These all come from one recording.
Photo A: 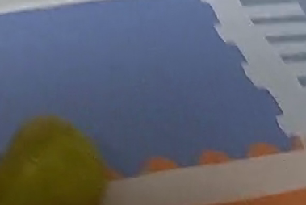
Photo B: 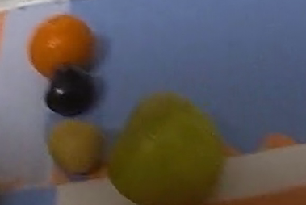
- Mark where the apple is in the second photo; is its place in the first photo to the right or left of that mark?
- Left.
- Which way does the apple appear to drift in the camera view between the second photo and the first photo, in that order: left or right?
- Left.
